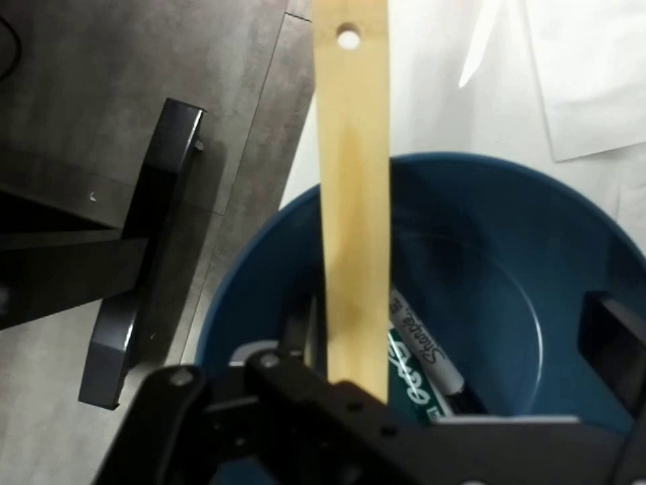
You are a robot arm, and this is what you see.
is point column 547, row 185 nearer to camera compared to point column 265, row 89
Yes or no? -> yes
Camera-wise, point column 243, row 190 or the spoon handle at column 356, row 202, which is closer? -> the spoon handle at column 356, row 202
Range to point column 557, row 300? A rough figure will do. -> roughly 0.21 metres
